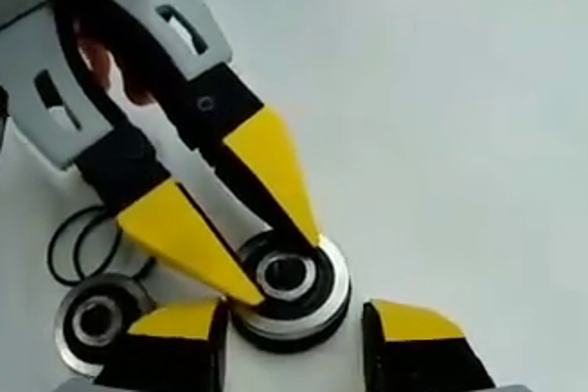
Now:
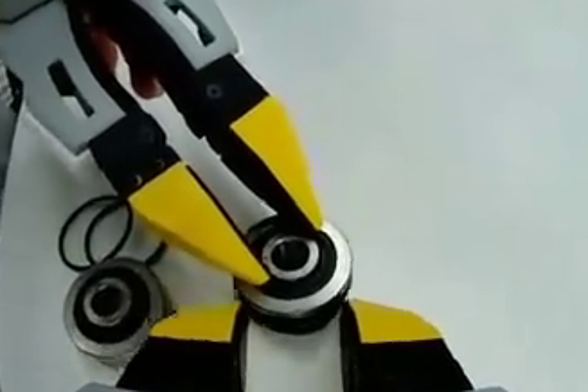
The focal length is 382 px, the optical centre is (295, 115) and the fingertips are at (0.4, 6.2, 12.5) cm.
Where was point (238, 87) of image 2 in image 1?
[231, 98]
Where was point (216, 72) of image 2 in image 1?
[209, 83]
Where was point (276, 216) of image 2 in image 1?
[270, 231]
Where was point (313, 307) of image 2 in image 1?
[310, 327]
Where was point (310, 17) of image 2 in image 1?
[302, 16]
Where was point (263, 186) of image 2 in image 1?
[257, 201]
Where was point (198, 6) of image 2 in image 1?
[191, 13]
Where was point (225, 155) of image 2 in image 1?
[218, 168]
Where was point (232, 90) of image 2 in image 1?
[225, 102]
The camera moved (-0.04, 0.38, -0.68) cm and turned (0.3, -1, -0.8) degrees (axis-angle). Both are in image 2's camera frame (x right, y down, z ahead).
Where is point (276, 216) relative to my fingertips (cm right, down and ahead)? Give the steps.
In image 1: (270, 231)
Lens distortion: small
With the camera's turn undone = (270, 231) rotated by (-0.3, 1, 0.8) degrees = (275, 233)
Disparity in y = 233 - 216 = 17 px
Pixels from centre = 233 - 115 = 118 px
Depth = (focal length × move down - pixels from centre × move ahead) / disparity = (382 × 0.38 - 118 × (-0.68)) / 17 = (145.16 - (-80.24)) / 17 = 225.4 / 17 = 13.3 cm
Right of the camera = (x - centre x) × depth / focal length = (276 - 295) × 13.3 / 382 = -0.7 cm
Down from the camera = (y - centre y) × depth / focal length = (216 - 115) × 13.3 / 382 = 3.5 cm
Offset = (right, down, depth) - fingertips = (-0.7, 3.5, 13.3) - (0.4, 6.2, 12.5) = (-1.1, -2.7, 0.8) cm
Between the fingers? no
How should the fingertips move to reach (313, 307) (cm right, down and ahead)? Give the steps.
In image 1: (310, 327)
Lens distortion: too large to triangulate
Estimated depth ≈ 11.1 cm
Right of the camera ≈ 0.6 cm
Down from the camera ≈ 6.1 cm
Offset = (right, down, depth) - fingertips = (0.6, 6.1, 11.1) - (0.4, 6.2, 12.5) = (0.2, -0.1, -1.4) cm
Between the fingers? yes
